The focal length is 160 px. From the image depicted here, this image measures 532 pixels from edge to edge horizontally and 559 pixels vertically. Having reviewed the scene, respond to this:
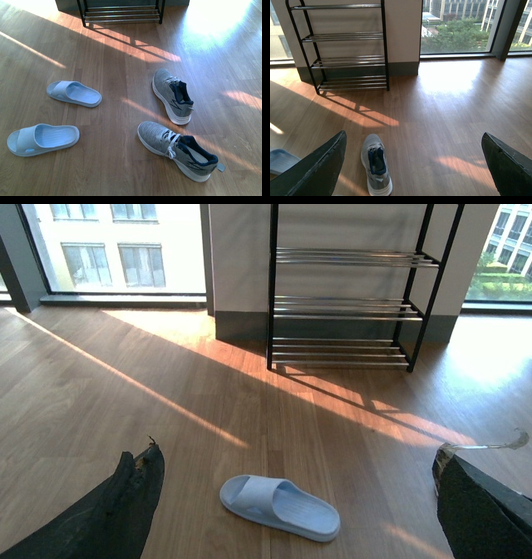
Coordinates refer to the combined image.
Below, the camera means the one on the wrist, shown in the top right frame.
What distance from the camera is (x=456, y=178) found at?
615 mm

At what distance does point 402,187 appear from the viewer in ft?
1.930

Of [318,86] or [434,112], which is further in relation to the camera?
[318,86]

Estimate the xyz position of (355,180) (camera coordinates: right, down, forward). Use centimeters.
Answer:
(-17.2, 30.5, 60.9)

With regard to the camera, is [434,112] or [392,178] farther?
[434,112]

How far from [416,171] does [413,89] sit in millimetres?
639

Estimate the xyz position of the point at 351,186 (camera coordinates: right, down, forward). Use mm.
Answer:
(-182, 317, 591)

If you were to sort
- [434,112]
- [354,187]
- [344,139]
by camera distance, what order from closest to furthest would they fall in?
[344,139]
[354,187]
[434,112]

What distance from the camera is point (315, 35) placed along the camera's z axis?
108.2cm

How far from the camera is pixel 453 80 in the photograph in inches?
50.17

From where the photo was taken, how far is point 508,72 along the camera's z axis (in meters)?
1.383

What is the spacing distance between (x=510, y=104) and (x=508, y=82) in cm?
32.9

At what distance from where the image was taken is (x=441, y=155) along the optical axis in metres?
0.693

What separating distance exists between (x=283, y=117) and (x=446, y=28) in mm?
1492

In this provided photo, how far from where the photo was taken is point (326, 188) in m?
0.078

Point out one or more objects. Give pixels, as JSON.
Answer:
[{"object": "pale wall", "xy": [401, 36]}]

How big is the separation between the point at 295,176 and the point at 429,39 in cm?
168.5

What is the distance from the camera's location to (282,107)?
963 millimetres
